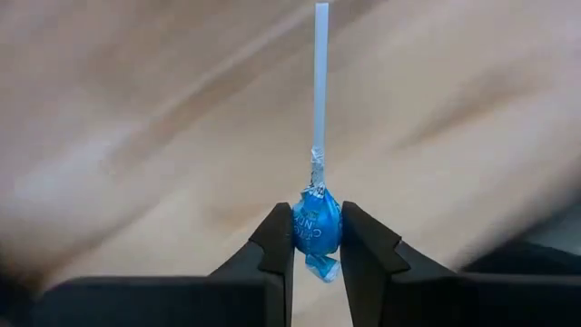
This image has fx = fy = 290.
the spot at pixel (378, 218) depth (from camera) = 0.219m
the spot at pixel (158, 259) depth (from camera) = 0.194m
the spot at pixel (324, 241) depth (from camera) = 0.090m
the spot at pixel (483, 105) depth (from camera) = 0.208m
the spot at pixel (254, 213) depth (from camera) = 0.198m
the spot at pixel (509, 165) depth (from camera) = 0.229m
